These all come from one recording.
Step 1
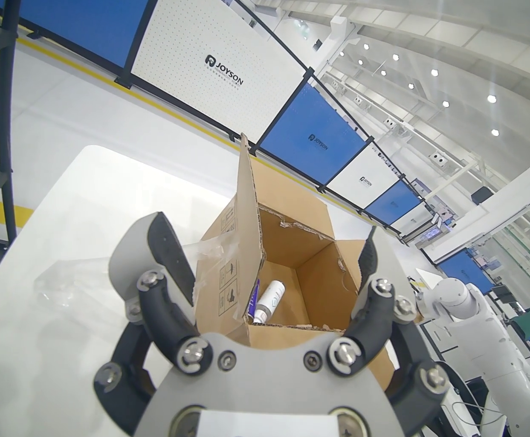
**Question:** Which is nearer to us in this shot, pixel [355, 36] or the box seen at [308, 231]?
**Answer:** It's the box seen at [308, 231].

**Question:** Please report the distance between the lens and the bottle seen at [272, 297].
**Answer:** 0.43 m from the camera.

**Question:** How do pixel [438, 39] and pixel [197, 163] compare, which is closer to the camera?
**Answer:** Pretty sure it's pixel [197, 163].

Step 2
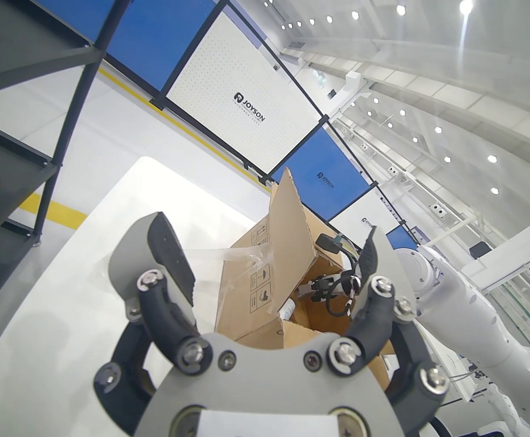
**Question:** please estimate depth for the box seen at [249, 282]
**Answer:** Depth: 0.36 m.

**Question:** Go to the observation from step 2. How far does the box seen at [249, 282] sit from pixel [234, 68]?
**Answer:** About 2.32 m.

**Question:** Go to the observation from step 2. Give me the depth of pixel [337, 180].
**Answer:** That's 3.04 m.

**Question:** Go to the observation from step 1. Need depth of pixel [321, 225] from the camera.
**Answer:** I'd estimate 0.52 m.

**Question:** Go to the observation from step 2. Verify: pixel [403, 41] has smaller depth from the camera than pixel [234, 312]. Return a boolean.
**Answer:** false

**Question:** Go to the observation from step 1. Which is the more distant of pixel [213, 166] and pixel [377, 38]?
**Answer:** It's pixel [377, 38].

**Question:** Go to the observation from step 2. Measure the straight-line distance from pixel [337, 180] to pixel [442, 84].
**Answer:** It's about 5.74 m.

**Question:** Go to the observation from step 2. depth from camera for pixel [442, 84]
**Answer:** Depth: 5.35 m.

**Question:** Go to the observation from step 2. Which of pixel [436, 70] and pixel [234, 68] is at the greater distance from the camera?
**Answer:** Pixel [436, 70], I'd say.

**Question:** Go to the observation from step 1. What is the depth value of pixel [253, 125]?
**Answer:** Its depth is about 2.47 m.

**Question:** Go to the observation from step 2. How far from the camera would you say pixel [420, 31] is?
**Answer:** It's 4.71 m away.

